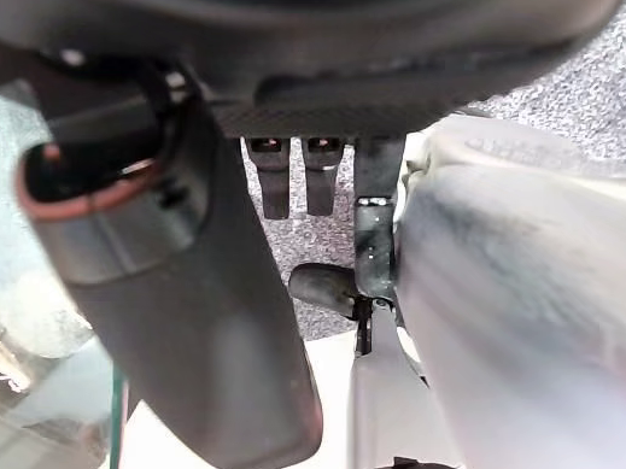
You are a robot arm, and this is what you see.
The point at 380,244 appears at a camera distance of 13 centimetres.
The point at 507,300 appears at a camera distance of 9 centimetres.
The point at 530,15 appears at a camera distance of 5 centimetres.
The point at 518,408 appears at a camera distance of 8 centimetres.
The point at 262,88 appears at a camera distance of 6 centimetres.
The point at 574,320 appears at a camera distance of 8 centimetres.
